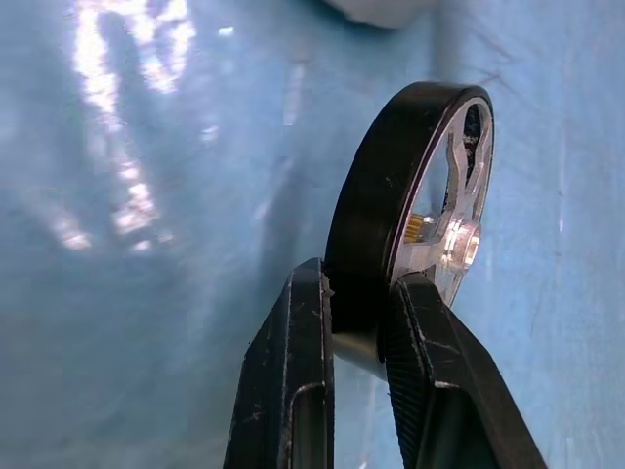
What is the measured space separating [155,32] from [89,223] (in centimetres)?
5.2

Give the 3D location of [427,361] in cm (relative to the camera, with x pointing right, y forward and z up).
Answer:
(2.0, 6.4, -2.0)

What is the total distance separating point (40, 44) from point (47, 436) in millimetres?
86

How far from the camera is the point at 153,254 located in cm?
9.5

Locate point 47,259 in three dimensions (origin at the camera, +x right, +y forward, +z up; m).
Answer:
(-0.057, 0.083, -0.004)

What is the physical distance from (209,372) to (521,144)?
189 millimetres

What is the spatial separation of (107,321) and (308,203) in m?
0.07

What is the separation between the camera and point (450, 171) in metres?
0.12

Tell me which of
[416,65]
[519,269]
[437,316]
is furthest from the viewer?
[519,269]

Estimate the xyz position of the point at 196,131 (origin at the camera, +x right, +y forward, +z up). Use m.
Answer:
(-0.030, 0.103, 0.029)

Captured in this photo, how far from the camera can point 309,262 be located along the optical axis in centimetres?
8.7

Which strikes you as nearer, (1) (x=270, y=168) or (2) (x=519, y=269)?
(1) (x=270, y=168)

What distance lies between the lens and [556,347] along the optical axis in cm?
20.7

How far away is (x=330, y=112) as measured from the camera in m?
0.13

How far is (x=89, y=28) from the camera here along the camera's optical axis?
0.297 ft

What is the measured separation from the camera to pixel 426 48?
158 millimetres

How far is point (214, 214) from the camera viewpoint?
0.10m

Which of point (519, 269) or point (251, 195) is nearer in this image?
point (251, 195)

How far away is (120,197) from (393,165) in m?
0.06

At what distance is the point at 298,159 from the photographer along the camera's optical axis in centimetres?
12.1

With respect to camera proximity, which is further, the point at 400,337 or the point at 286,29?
the point at 286,29

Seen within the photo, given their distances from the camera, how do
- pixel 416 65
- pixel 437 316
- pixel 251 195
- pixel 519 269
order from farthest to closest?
pixel 519 269
pixel 416 65
pixel 251 195
pixel 437 316

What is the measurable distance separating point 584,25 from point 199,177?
0.29 metres
